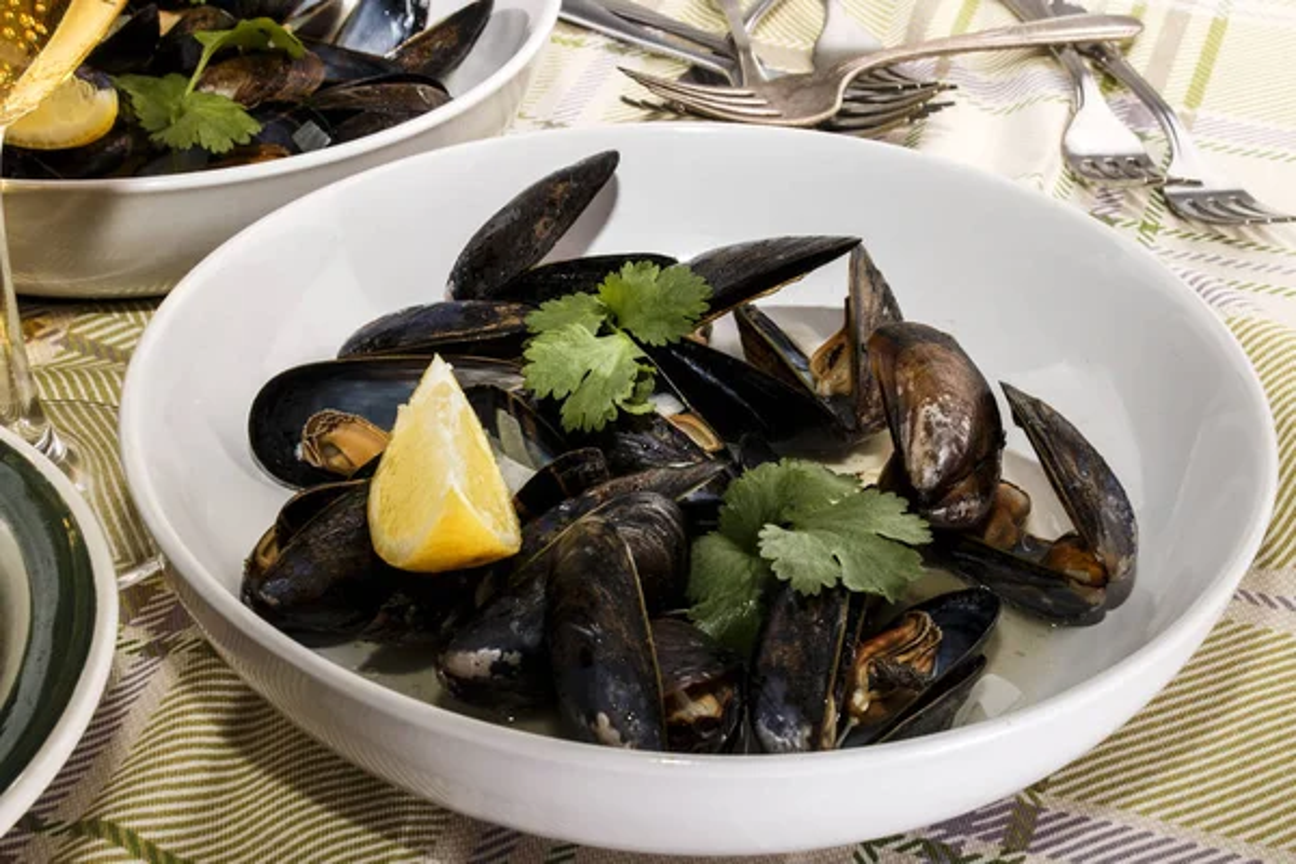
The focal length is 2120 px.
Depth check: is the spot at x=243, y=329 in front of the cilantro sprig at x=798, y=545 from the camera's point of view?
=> Nope.
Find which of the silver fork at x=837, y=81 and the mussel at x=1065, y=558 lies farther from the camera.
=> The silver fork.
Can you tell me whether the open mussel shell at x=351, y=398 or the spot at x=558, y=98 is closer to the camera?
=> The open mussel shell at x=351, y=398.
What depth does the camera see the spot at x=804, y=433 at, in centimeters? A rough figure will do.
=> Roughly 44 cm.
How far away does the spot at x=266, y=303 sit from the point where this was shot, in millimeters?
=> Roughly 462 mm.
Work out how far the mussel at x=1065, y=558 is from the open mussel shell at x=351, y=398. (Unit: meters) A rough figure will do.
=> Roughly 0.14 m.
